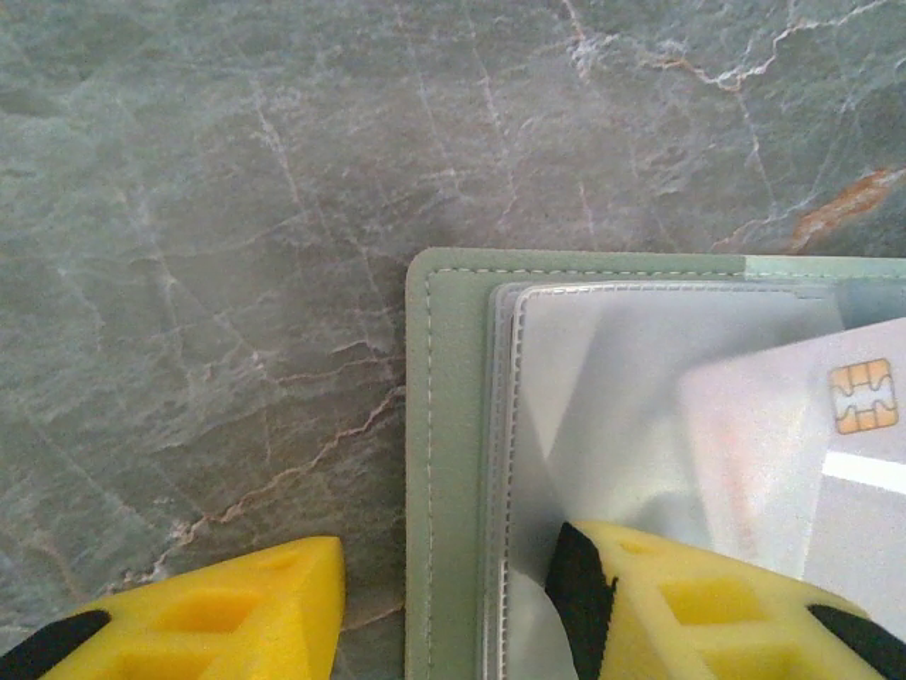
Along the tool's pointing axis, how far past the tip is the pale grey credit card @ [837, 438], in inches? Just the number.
0.4
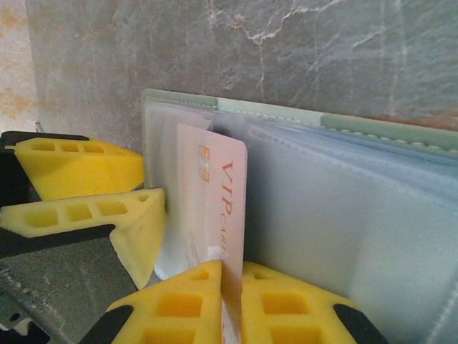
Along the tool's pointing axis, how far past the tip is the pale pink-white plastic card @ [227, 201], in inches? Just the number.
0.3
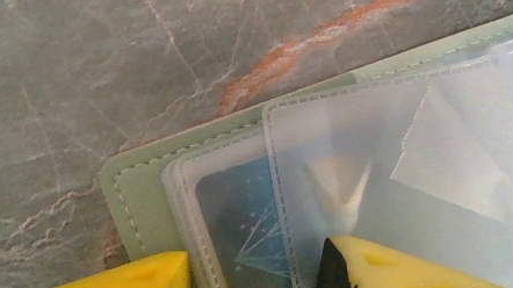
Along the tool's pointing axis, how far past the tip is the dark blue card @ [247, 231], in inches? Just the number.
0.2
